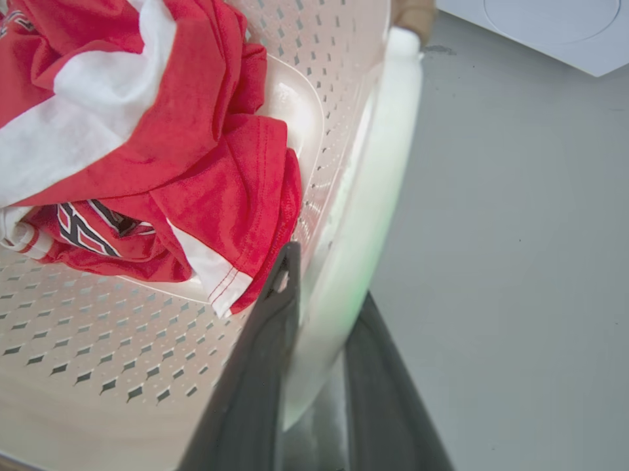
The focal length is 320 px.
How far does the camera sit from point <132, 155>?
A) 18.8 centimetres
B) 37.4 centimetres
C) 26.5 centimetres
A
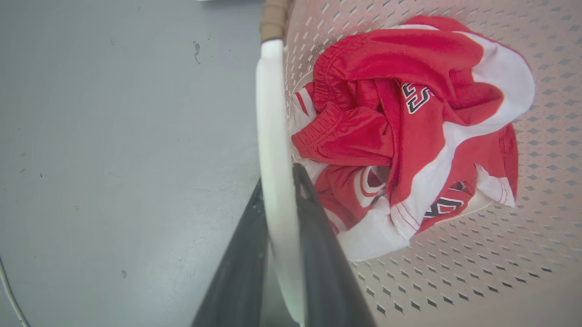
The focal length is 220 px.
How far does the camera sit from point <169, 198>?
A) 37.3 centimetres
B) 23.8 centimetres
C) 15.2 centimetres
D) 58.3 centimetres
B
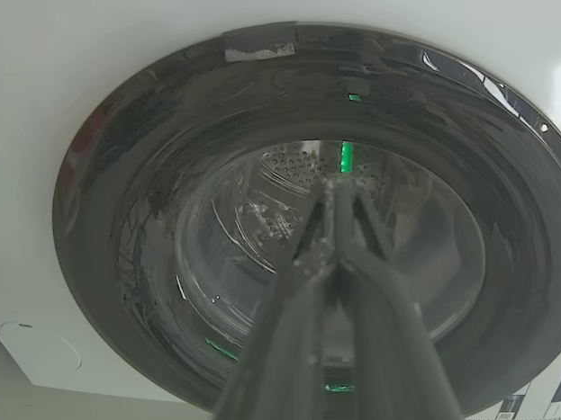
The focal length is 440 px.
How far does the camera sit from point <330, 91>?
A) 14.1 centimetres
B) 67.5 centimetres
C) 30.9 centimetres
C
